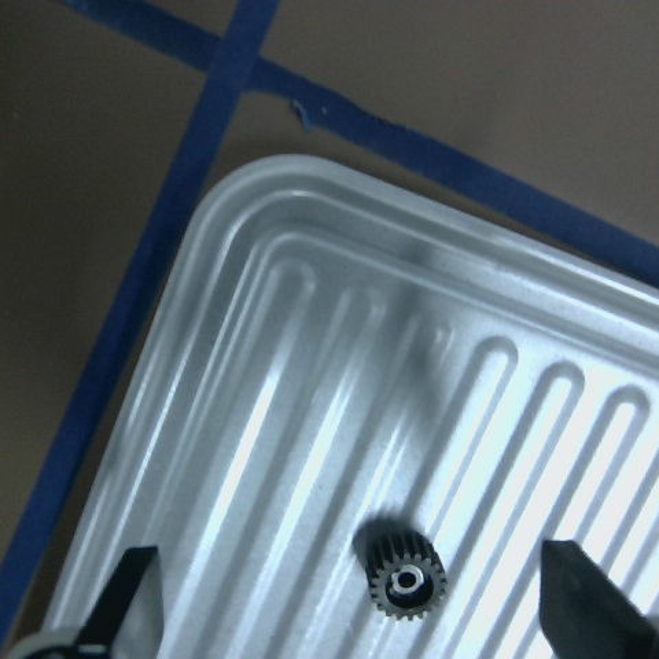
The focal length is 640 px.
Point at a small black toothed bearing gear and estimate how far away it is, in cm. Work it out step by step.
Location: (404, 569)
Edges: (400, 531), (412, 618)
Apparent size = √((412 − 400)² + (618 − 531)²) = 88 px
Physical size ≈ 2.3 cm
Distance = focal length × physical size ÷ apparent size = 640 × 2.3 ÷ 88 = 16.7 cm
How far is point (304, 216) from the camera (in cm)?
16.9
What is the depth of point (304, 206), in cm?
16.9
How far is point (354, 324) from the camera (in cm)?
17.5
